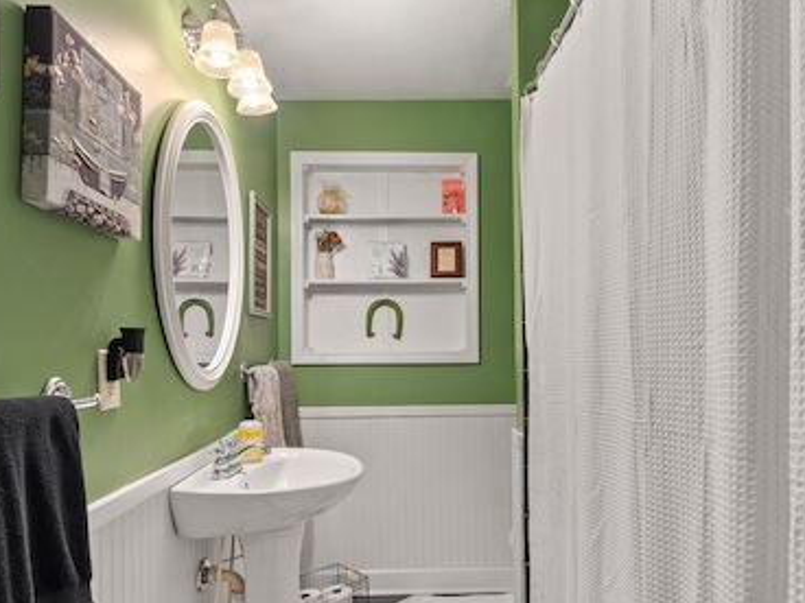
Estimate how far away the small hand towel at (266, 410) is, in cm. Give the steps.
Edge pixels: (262, 364), (268, 446)
Physical size ≈ 32.1 cm
Size in the image = √((268 - 262)² + (446 - 364)²) = 82 px
Focal length ≈ 600 px
Distance = focal length · physical size / size in the image = 600 · 32.1 / 82 = 234.9 cm
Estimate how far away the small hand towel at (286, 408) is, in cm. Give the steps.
Edge pixels: (281, 360), (295, 447)
Physical size ≈ 38.0 cm
Size in the image = √((295 - 281)² + (447 - 360)²) = 88 px
Distance = focal length · physical size / size in the image = 600 · 38.0 / 88 = 259.1 cm
